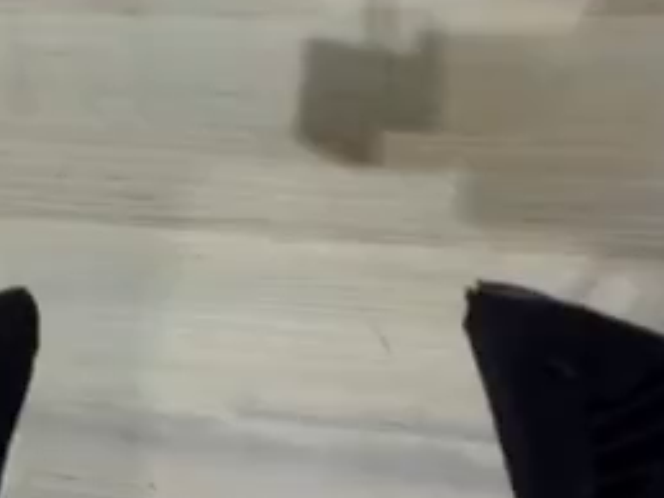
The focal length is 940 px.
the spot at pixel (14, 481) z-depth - 47 cm.
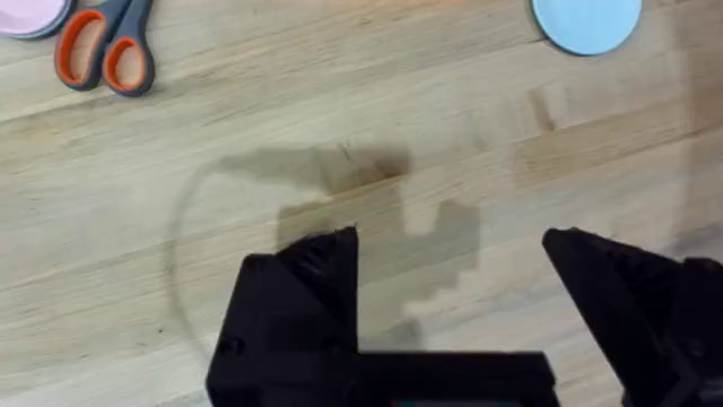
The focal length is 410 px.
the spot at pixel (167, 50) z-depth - 37 cm.
